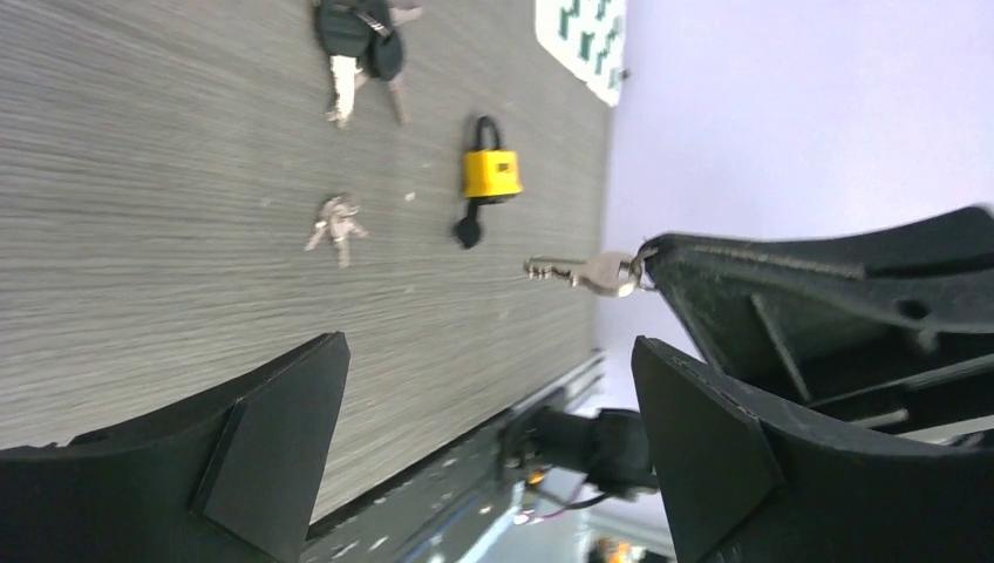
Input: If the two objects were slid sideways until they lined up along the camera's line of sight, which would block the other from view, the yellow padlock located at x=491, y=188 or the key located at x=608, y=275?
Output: the key
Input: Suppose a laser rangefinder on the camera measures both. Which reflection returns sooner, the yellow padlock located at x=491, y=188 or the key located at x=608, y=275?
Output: the key
